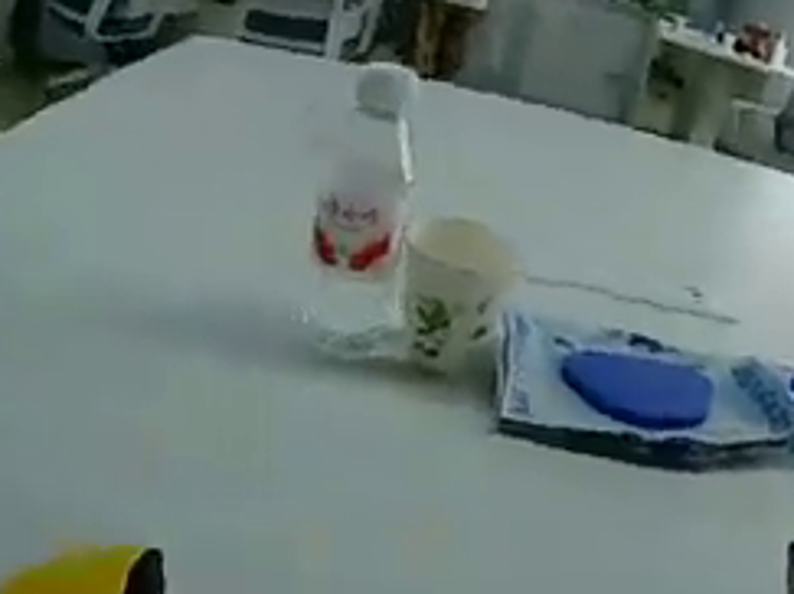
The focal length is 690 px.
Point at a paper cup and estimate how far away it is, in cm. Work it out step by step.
Pixel: (459, 259)
Edge pixels: (460, 220), (460, 363)
Span in the image = 363 − 220 = 143 px
Physical span ≈ 9.1 cm
Depth = focal length × physical span / span in the image = 690 × 9.1 / 143 = 43.9 cm
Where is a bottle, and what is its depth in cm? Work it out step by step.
Pixel: (364, 200)
Edge pixels: (318, 205), (405, 214)
Span in the image = √((405 − 318)² + (214 − 205)²) = 87 px
Physical span ≈ 4.9 cm
Depth = focal length × physical span / span in the image = 690 × 4.9 / 87 = 38.9 cm
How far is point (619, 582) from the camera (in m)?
0.308
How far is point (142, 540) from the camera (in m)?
0.262
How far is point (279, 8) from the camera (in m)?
2.542
